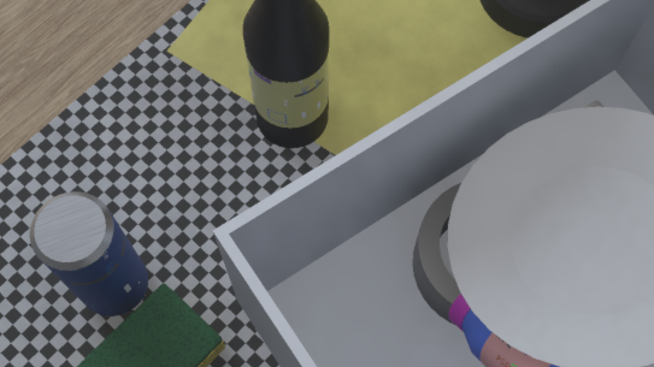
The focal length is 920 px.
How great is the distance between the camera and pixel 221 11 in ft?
2.636

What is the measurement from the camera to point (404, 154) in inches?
24.63

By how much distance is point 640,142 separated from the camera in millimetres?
629

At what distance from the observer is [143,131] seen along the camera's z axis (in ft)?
2.499

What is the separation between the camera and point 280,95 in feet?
2.193

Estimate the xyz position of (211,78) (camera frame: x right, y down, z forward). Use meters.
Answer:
(-0.097, -0.088, 0.780)

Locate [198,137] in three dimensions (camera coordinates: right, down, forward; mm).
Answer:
(-106, -38, 760)

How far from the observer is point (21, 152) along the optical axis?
75.5cm

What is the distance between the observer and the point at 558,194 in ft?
2.082

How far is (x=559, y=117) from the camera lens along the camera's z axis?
0.651 metres

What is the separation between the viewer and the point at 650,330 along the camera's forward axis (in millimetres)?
563

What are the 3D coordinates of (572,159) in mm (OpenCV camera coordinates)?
(173, -17, 642)
